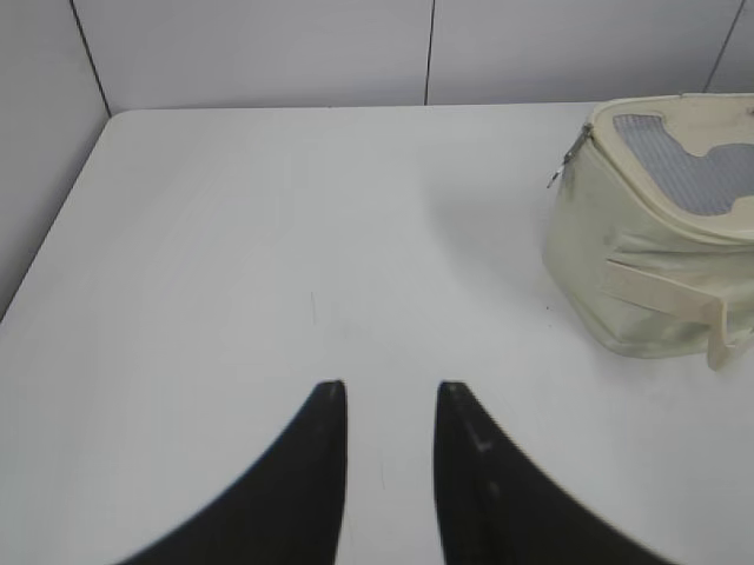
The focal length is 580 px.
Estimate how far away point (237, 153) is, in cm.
63.1
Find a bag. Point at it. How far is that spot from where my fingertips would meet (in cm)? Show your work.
Where the fingertips would meet: pixel (390, 434), depth ≈ 12.0 cm
Bag: pixel (650, 244), depth ≈ 37.1 cm
Ahead = object depth - fingertip depth = 37.1 - 12.0 = 25.1 cm
Right of the fingertips ≈ 17.2 cm
Down from the fingertips ≈ -4.8 cm
Total distance = √(ahead² + right² + down²) = √(25.1² + 17.2² + (-4.8)²) = 30.8 cm
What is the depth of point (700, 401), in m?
0.417
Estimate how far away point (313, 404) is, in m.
0.106
